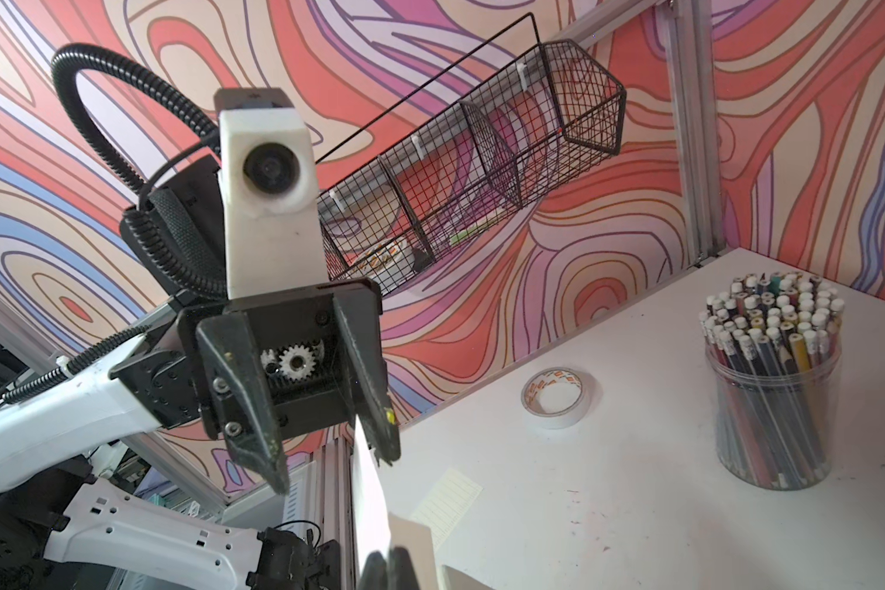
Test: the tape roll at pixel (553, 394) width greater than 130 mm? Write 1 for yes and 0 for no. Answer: 0
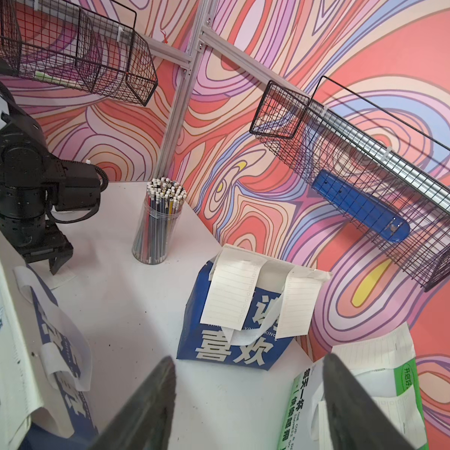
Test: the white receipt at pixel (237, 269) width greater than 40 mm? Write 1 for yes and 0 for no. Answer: 1
